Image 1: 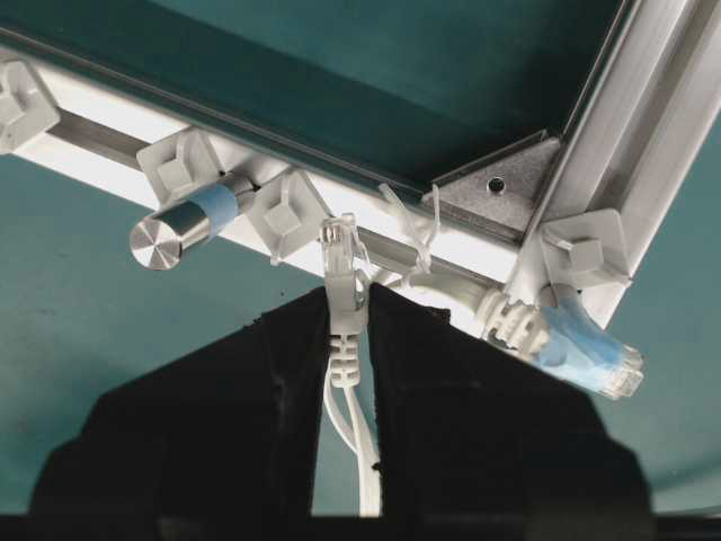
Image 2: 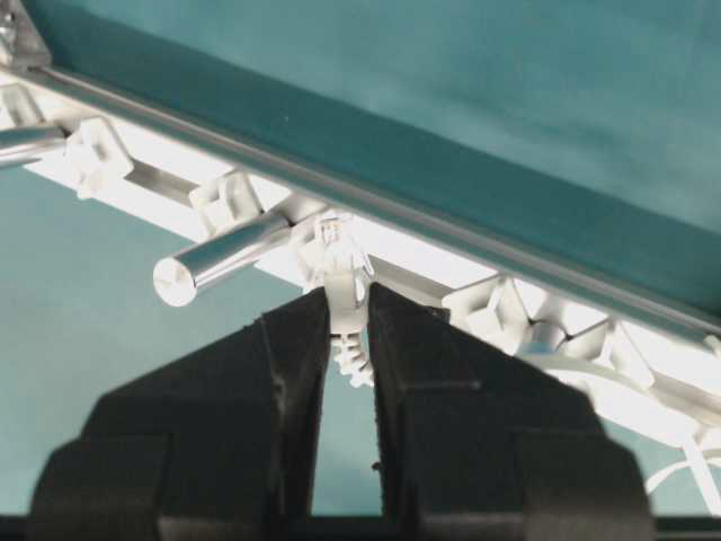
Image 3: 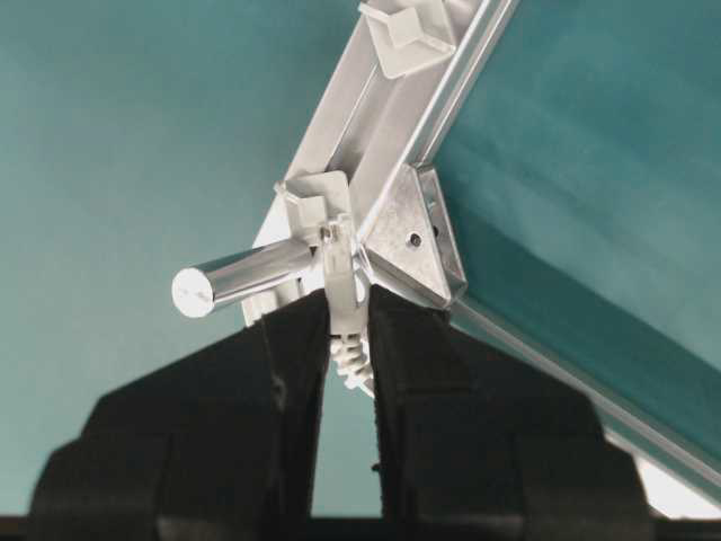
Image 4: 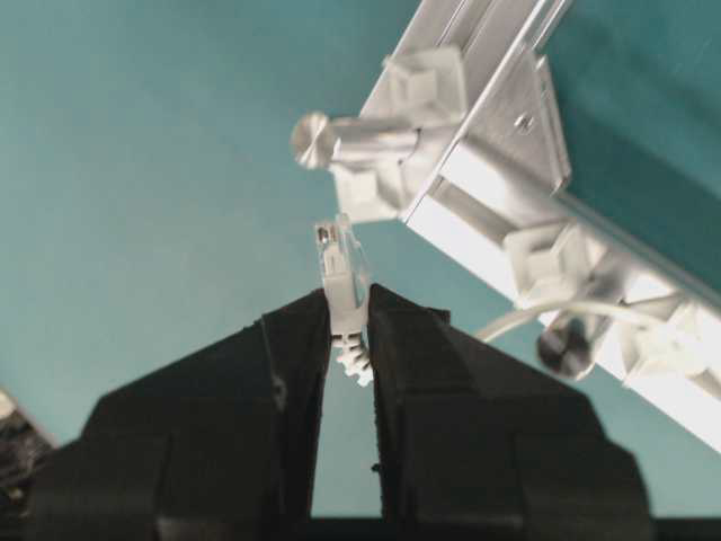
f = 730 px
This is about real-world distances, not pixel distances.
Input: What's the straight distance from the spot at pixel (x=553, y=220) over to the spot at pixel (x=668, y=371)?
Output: 1.9 in
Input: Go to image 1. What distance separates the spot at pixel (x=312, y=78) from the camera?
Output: 8.6 in
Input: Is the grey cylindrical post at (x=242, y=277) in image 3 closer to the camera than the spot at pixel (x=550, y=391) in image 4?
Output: Nope
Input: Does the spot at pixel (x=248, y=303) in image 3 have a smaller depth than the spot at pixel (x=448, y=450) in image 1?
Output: Nope
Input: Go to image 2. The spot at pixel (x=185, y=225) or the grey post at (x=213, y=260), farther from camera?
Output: The spot at pixel (x=185, y=225)
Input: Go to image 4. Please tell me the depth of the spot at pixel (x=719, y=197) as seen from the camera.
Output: 8.0 in
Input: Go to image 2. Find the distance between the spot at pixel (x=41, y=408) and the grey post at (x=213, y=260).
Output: 7.5 in
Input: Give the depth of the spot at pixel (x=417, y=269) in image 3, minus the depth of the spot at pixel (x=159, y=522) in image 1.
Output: 5.4 in
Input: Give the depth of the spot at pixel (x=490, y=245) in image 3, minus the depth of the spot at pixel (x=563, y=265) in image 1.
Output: 1.2 in
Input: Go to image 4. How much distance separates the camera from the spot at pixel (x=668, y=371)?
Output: 7.2 in
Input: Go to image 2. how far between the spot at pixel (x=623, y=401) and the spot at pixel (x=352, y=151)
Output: 4.3 in
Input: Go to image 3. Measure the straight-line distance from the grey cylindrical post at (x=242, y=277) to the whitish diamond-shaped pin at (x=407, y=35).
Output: 2.9 in
